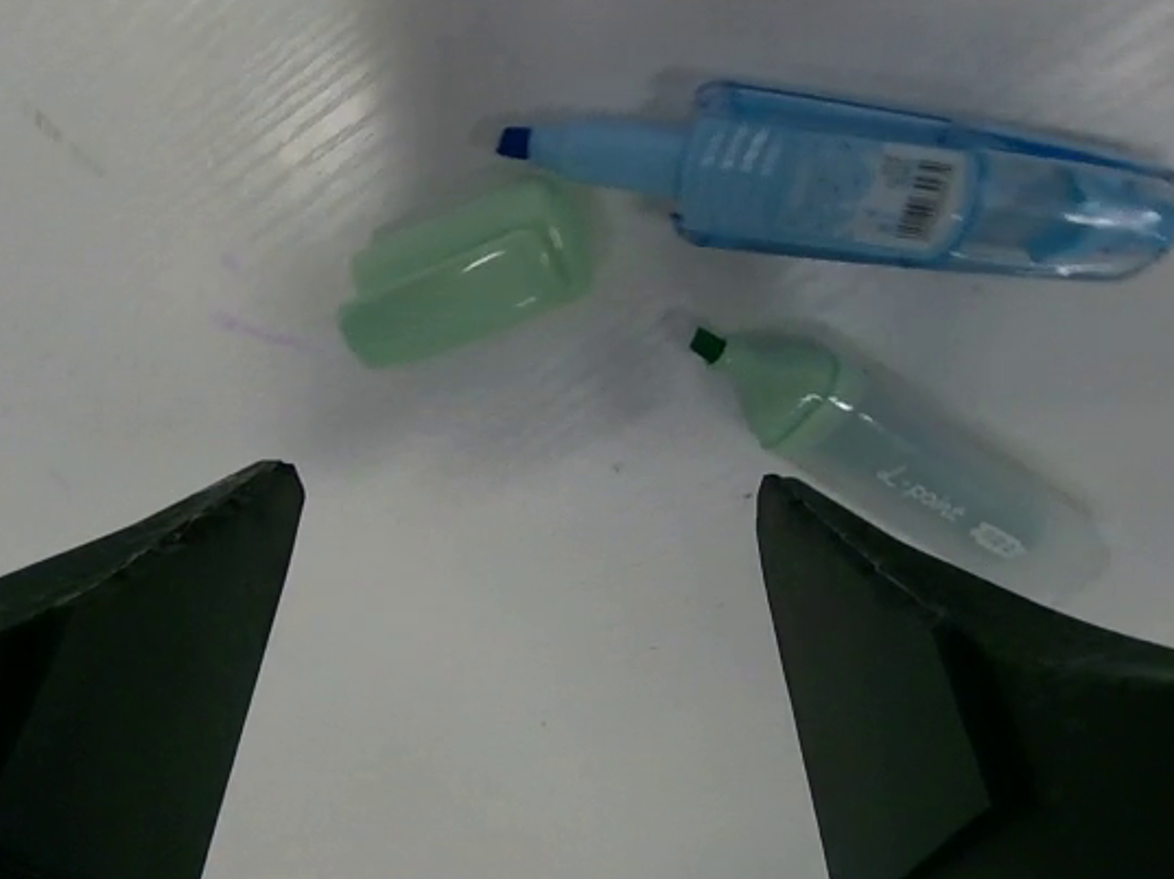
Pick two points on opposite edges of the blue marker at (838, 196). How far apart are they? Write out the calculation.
Physical span ≈ 2.5 cm
Edges: (830, 258), (852, 102)
Span in the image = √((852 - 830)² + (258 - 102)²) = 158 px
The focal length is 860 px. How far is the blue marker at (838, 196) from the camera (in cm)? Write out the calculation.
Depth = focal length · physical span / span in the image = 860 · 2.5 / 158 = 13.6 cm
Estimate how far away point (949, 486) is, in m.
0.17
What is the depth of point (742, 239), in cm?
14.4
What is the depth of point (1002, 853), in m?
0.07
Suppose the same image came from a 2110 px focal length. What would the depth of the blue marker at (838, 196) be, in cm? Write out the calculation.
Depth = focal length · physical span / span in the image = 2110 · 2.5 / 158 = 33.4 cm
